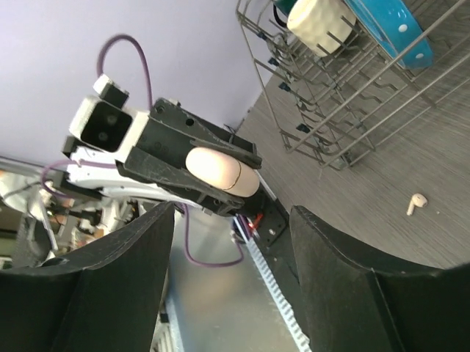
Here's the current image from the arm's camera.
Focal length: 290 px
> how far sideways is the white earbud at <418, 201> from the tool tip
Right: 23.9 centimetres.
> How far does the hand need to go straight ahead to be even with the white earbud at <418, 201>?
13.0 centimetres.
